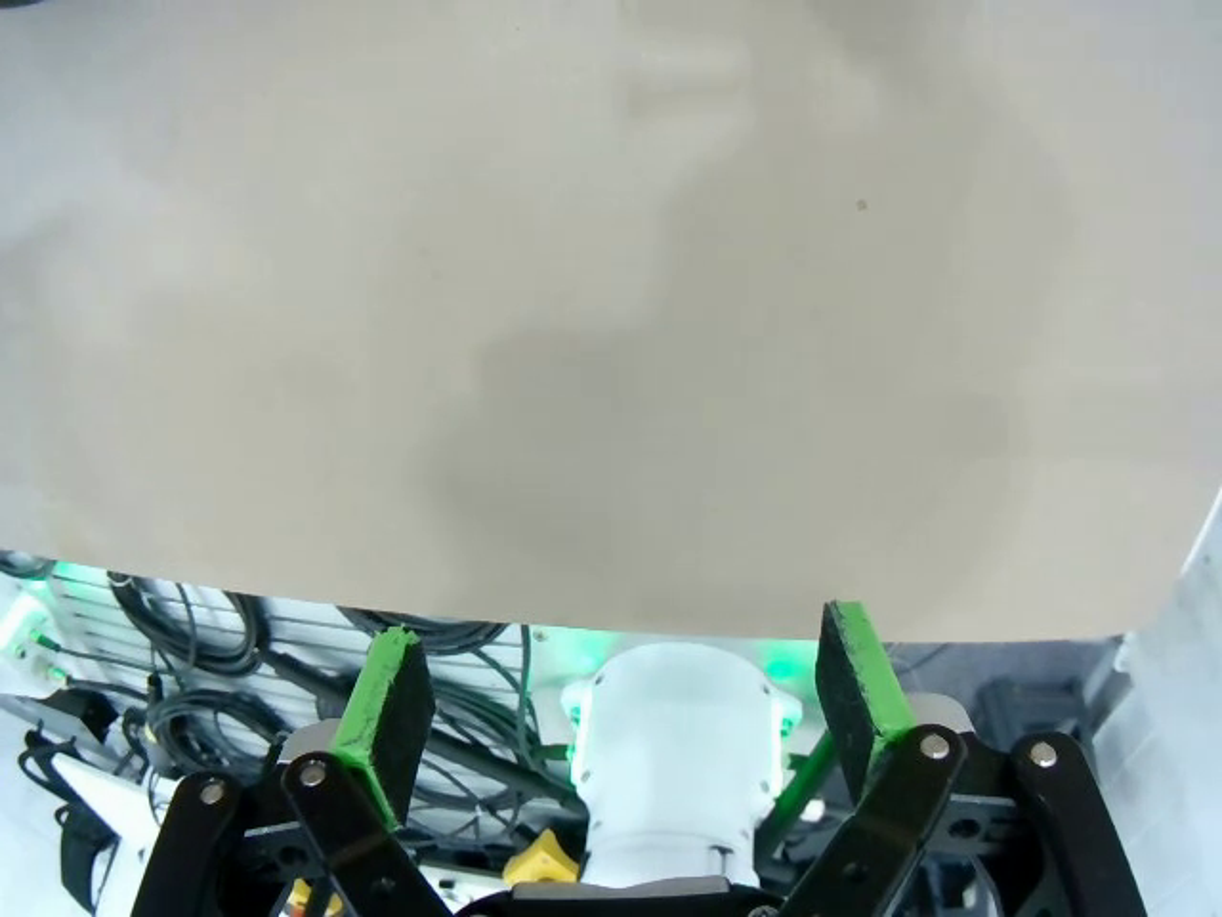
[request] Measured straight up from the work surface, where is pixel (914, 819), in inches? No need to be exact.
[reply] Its height is 6 inches.
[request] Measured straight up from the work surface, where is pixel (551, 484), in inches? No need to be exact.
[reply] It's 0 inches up.
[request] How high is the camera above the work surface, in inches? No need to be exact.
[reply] It's 8 inches up.
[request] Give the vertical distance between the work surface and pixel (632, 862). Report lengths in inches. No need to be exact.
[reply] It's 1 inch up.
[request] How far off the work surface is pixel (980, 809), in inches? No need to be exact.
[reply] Its height is 6 inches.
